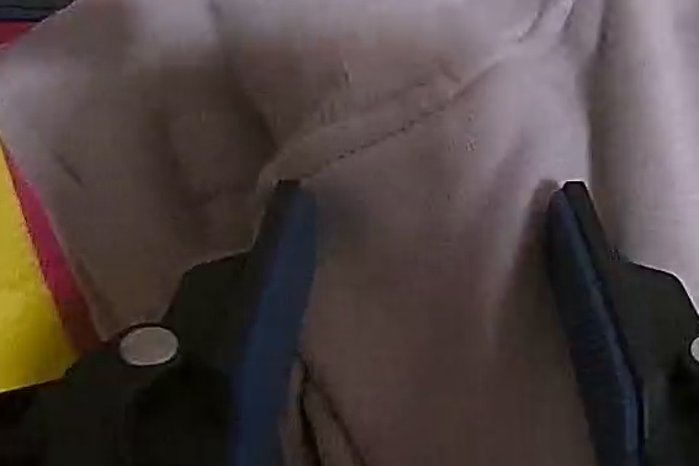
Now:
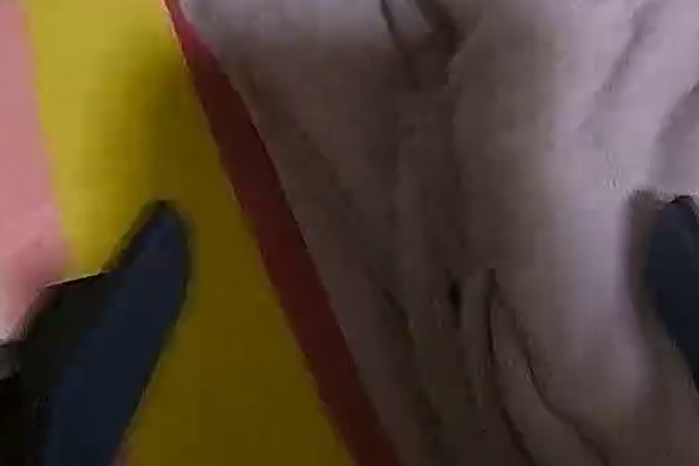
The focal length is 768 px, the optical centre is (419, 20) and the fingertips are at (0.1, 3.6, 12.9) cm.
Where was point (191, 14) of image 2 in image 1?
[14, 148]
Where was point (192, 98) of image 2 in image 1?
[24, 233]
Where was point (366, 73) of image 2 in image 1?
[183, 200]
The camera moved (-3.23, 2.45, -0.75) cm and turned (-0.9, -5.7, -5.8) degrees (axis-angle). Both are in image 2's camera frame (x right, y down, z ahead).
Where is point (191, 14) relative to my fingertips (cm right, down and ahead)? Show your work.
Same point in image 1: (14, 148)
Lens distortion: too large to triangulate
Depth by eye ≈ 21.3 cm
Right of the camera ≈ -6.5 cm
Down from the camera ≈ -0.2 cm
From the fingertips = (right, down, depth) − fingertips = (-6.5, -0.2, 21.3) − (0.1, 3.6, 12.9) = (-6.6, -3.8, 8.4) cm
Would the fingertips close on that exact spot? no
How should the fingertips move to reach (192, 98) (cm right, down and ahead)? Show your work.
Same point in image 1: (24, 233)
Lens distortion: too large to triangulate
Depth by eye ≈ 20.2 cm
Right of the camera ≈ -6.2 cm
Down from the camera ≈ 2.1 cm
From the fingertips = (right, down, depth) − fingertips = (-6.2, 2.1, 20.2) − (0.1, 3.6, 12.9) = (-6.3, -1.5, 7.3) cm
Would the fingertips close on that exact spot? no
